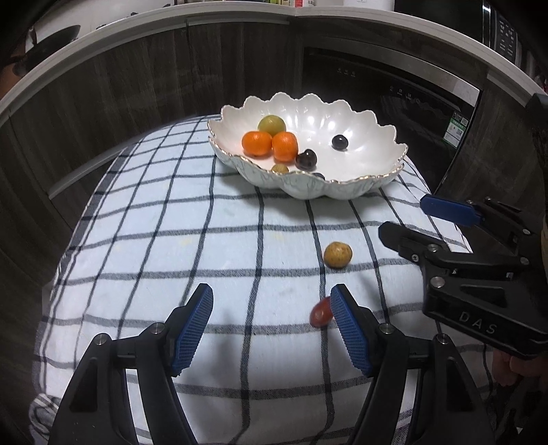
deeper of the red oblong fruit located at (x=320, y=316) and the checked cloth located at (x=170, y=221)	the checked cloth
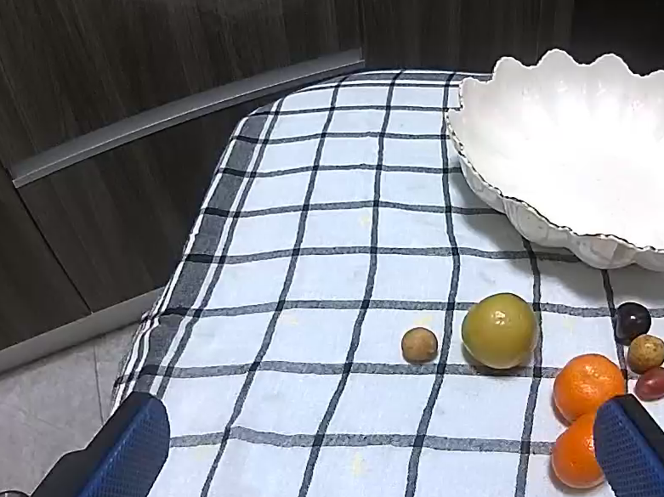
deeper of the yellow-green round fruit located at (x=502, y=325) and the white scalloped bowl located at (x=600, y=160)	the white scalloped bowl
